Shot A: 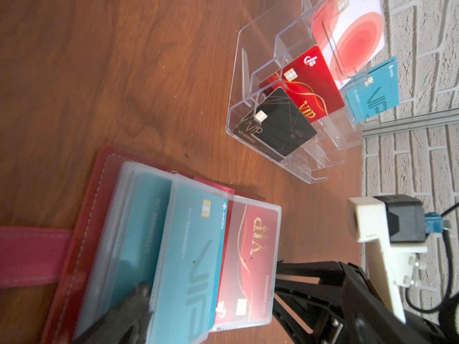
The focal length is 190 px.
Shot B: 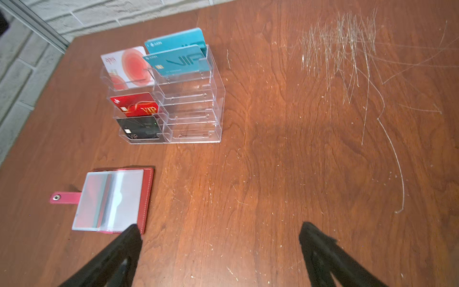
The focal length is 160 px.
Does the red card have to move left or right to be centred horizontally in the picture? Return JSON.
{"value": "right"}
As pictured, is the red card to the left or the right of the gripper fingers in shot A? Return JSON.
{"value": "right"}
